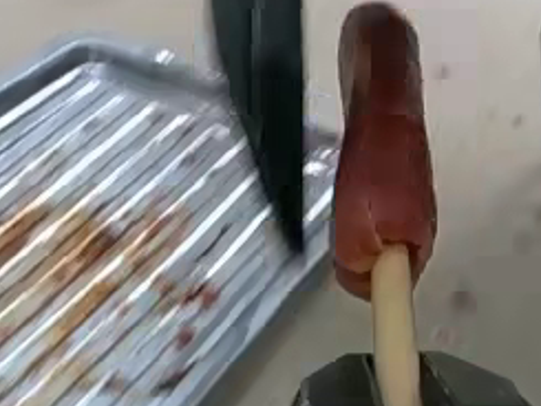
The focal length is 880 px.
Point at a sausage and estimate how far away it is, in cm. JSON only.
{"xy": [383, 206], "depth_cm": 12.8}
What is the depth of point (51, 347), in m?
0.228
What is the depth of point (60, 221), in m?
0.266
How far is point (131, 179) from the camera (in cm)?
28.2
